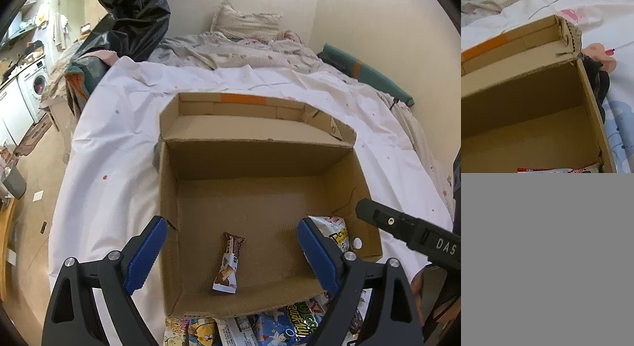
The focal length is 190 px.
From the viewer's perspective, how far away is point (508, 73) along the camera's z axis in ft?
0.699

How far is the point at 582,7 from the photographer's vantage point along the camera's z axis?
45.8 centimetres

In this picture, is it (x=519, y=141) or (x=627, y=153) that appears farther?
(x=519, y=141)

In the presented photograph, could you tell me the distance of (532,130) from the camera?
0.267 meters

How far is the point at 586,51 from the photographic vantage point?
1.243ft

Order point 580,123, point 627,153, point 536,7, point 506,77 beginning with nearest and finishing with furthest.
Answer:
point 506,77 → point 627,153 → point 580,123 → point 536,7

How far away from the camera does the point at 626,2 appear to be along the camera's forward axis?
443 mm

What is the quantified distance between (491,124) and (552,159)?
104mm

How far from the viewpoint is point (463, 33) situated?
684 millimetres

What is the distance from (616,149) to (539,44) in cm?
22.9

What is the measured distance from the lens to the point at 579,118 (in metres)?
0.261

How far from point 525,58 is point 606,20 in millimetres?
258

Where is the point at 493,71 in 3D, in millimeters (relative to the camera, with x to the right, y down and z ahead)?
(-76, -23, 263)

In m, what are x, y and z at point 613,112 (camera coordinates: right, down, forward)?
(0.100, 0.035, 0.272)

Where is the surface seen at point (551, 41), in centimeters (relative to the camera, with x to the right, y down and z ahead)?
(1.0, -8.5, 35.3)

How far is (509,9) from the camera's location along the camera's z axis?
735 mm

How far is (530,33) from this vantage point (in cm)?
35.0

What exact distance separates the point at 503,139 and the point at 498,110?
0.195 ft

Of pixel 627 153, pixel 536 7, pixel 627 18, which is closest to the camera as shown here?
pixel 627 153

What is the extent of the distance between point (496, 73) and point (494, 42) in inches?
5.52

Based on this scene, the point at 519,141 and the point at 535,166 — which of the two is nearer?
the point at 535,166

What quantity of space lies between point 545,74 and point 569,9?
338 mm

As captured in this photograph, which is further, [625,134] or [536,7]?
[536,7]
